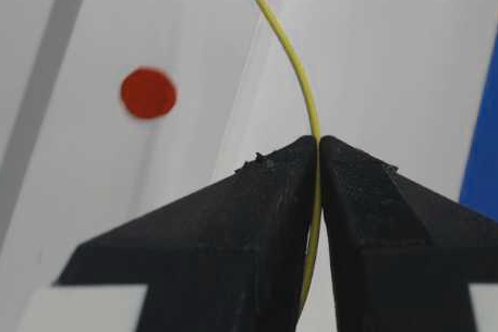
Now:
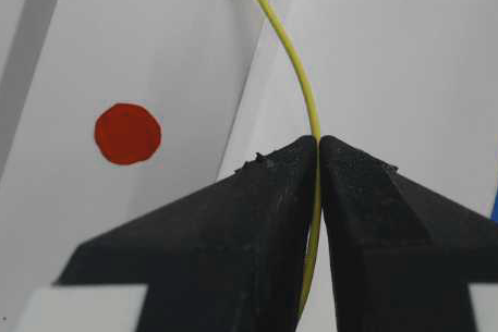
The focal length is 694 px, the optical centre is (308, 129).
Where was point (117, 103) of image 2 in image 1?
[139, 67]
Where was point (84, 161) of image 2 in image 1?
[111, 117]
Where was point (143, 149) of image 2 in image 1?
[161, 105]
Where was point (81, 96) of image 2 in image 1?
[108, 61]
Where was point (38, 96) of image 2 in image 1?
[72, 61]
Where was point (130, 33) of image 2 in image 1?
[150, 7]
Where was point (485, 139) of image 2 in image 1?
[458, 105]
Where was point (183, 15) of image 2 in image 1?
out of view
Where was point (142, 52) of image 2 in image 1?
[160, 24]
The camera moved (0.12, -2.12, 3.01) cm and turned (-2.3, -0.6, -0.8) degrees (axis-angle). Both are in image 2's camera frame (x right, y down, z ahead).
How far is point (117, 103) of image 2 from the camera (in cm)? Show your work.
Match in image 1: (139, 67)
Lens distortion: small
Corrected for the turn = (139, 67) rotated by (2.3, 0.6, 0.8) degrees = (147, 37)
Parallax in y = 37 − 103 = -66 px
Pixels from centre = 37 − 129 = -92 px
Depth = (focal length × move down − pixels from centre × move ahead) ÷ parallax = (694 × (-2.12) − (-92) × 3.01) ÷ (-66) = (-1471.28 − (-276.92)) ÷ (-66) = -1194.36 ÷ (-66) = 18.1 cm
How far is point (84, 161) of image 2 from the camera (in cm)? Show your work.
Match in image 1: (111, 117)
Lens distortion: small
Corrected for the turn = (111, 117) rotated by (2.3, 0.6, 0.8) degrees = (119, 86)
Parallax in y = 86 − 161 = -75 px
Pixels from centre = 86 − 129 = -43 px
Depth = (focal length × move down − pixels from centre × move ahead) ÷ parallax = (694 × (-2.12) − (-43) × 3.01) ÷ (-75) = (-1471.28 − (-129.43)) ÷ (-75) = -1341.85 ÷ (-75) = 17.9 cm
